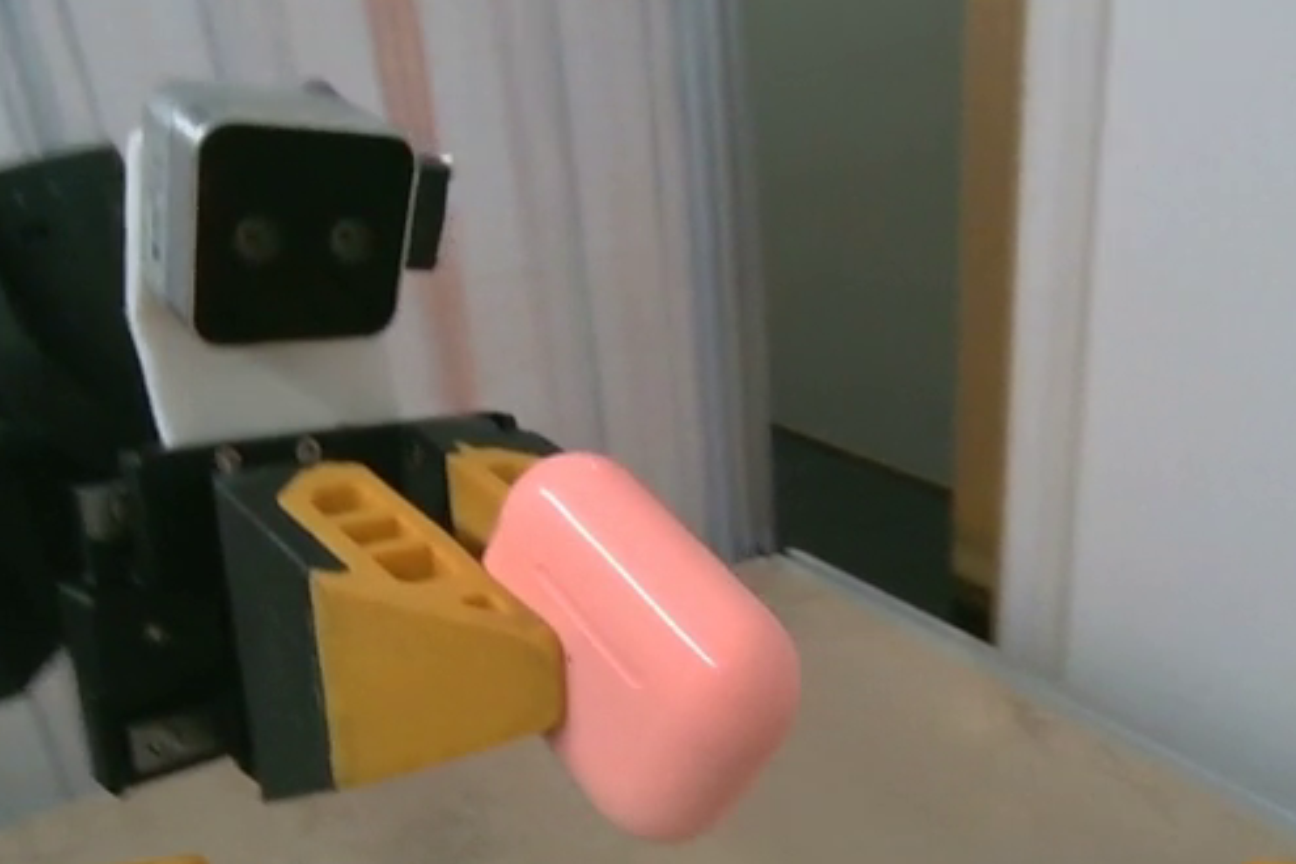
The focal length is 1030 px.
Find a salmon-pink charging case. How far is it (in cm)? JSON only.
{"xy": [679, 661], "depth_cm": 14.1}
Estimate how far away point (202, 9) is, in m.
0.628
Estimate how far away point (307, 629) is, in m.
0.155
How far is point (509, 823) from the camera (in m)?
0.611
